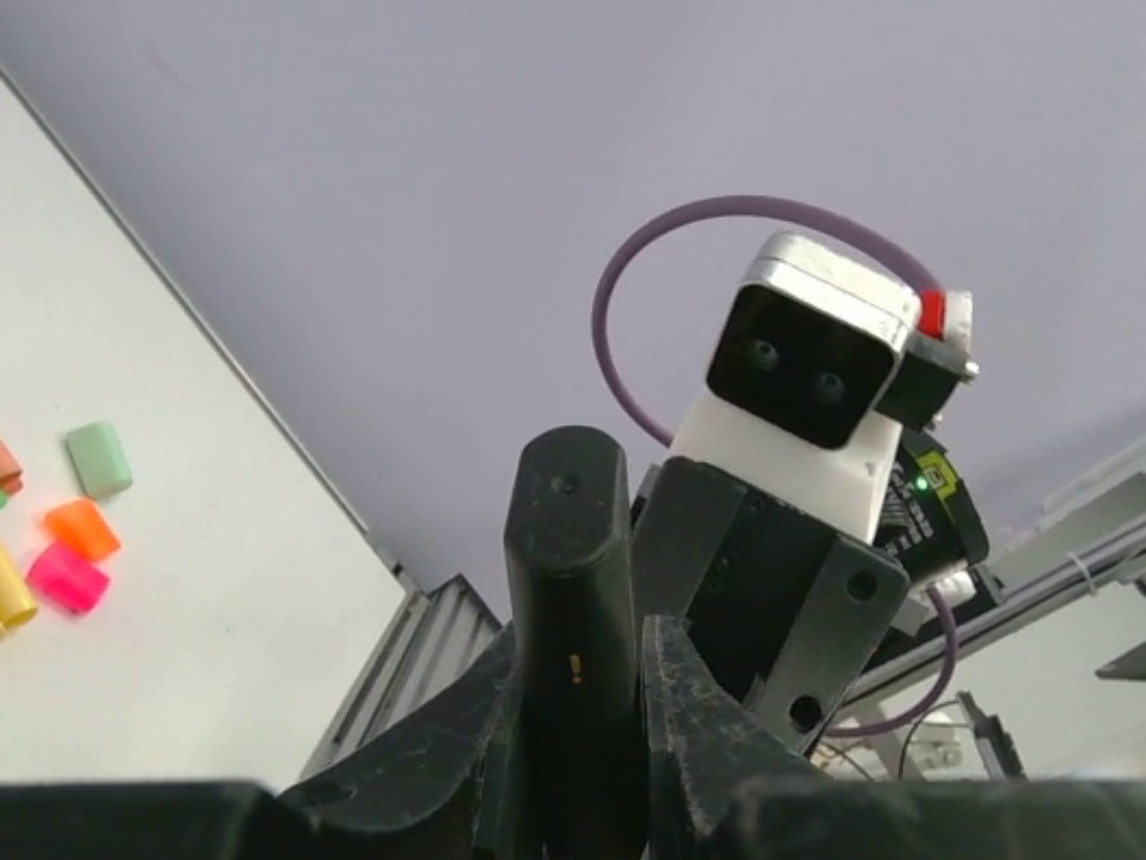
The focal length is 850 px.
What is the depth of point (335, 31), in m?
0.65
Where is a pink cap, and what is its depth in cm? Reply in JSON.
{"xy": [64, 576], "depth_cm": 40.4}
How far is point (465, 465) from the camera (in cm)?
76.7
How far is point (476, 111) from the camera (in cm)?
66.5
